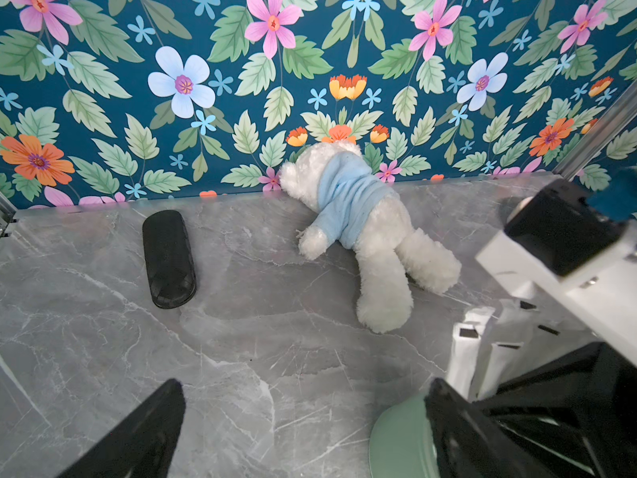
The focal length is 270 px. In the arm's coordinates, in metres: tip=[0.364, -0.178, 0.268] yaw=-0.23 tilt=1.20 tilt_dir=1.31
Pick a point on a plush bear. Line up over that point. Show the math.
Plush bear: pixel (353, 215)
Spot straight below the gripper: (287, 460)
Gap right in the picture ~ 0.075 m
Gap up in the picture ~ 0.252 m
Picture right, in the arm's axes = (cos(yaw), sin(yaw)) = (cos(-0.23), sin(-0.23)) = (0.974, -0.228)
Picture up, in the arm's axes = (-sin(yaw), cos(yaw)) = (0.228, 0.974)
Move = gap right * picture right + gap up * picture up = 0.075 * (0.974, -0.228) + 0.252 * (0.228, 0.974) = (0.131, 0.228) m
Goal = tip + move = (0.364, -0.178) + (0.131, 0.228) = (0.495, 0.050) m
Distance to move = sqrt(0.131**2 + 0.228**2) = 0.263 m
Lined up to begin with (within 0.02 m)? 0.263 >= 0.02, so no
